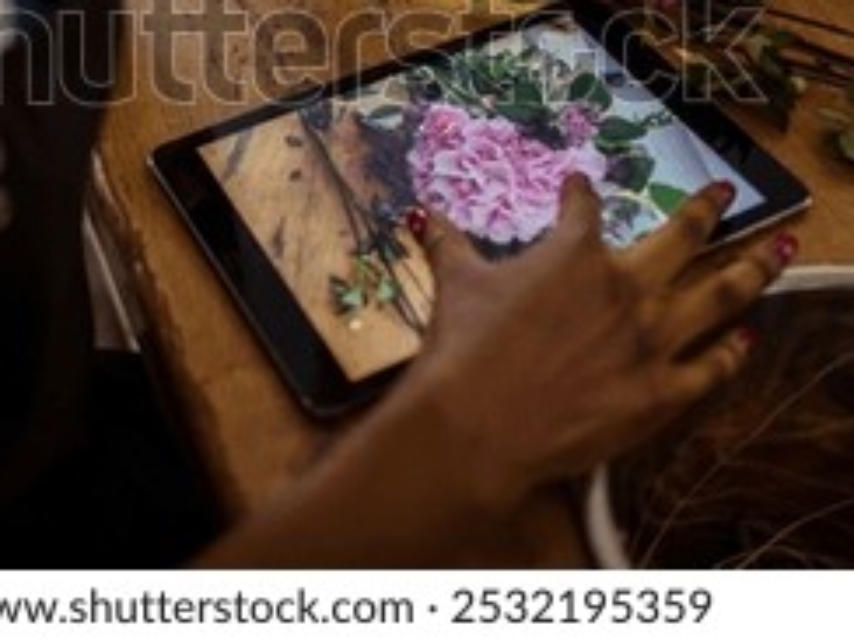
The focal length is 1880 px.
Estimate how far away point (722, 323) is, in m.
0.630
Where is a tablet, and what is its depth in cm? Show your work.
Pixel: (453, 162)
Edges: (208, 253), (712, 106)
Apparent size = √((712 − 208)² + (253 − 106)²) = 525 px
True size ≈ 19.5 cm
Distance = focal length × true size / apparent size = 1880 × 19.5 / 525 = 69.8 cm
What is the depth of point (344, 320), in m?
0.647
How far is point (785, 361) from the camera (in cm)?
64.9
